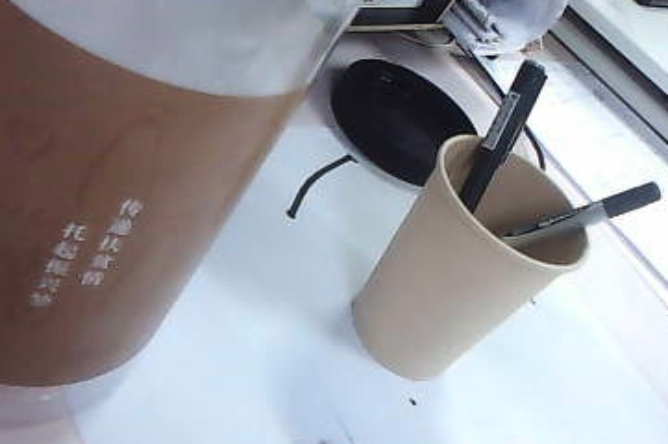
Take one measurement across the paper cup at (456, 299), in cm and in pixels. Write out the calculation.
True span ≈ 10.7 cm
Edges: (412, 377), (532, 167)
Span in pixels = sqrt((532 - 412)^2 + (377 - 167)^2) = 242 px
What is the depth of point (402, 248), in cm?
35.4
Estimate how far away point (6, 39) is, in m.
0.18
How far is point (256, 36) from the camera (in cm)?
19.1
